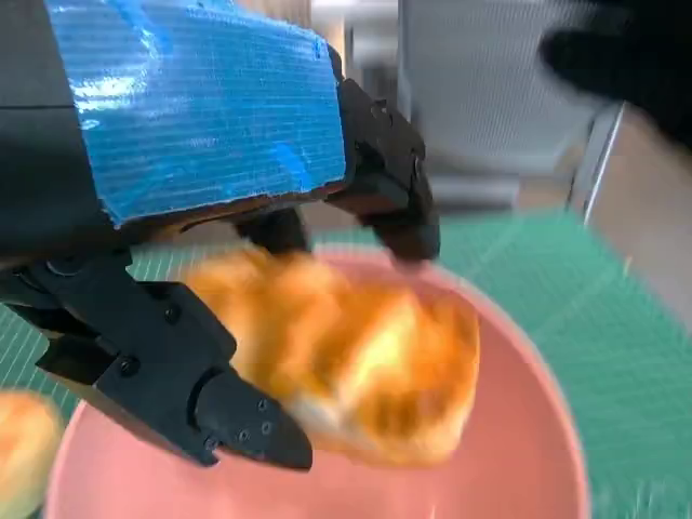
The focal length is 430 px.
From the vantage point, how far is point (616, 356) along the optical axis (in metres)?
0.292

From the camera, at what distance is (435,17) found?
32.31 inches

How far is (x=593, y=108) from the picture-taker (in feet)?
2.701

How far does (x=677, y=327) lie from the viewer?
12.11 inches

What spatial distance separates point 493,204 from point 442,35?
0.725 m

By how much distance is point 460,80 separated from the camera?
0.889 meters

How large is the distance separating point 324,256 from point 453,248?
0.182 metres

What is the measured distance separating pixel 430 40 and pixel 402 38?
5.9cm

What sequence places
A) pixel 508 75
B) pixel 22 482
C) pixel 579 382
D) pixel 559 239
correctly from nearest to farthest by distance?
1. pixel 22 482
2. pixel 579 382
3. pixel 559 239
4. pixel 508 75

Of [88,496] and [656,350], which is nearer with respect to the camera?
[88,496]

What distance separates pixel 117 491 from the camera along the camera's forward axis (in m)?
0.170

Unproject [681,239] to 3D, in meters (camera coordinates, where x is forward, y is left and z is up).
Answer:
(1.342, -1.078, 0.073)

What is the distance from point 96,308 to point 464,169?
3.410ft

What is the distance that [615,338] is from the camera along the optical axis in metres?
0.303

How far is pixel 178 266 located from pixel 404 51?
732mm

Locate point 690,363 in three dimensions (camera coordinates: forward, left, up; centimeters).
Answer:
(28.4, -23.4, -6.9)

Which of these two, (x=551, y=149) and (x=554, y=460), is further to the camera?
(x=551, y=149)

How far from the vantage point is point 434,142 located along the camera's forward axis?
1.015 meters

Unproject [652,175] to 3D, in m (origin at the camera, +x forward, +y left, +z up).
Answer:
(1.626, -1.193, 0.335)

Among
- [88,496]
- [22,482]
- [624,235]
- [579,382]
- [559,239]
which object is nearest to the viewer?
[88,496]

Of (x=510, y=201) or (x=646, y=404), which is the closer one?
(x=646, y=404)

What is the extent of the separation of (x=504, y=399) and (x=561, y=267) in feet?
0.685

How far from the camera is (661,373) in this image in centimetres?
28.0
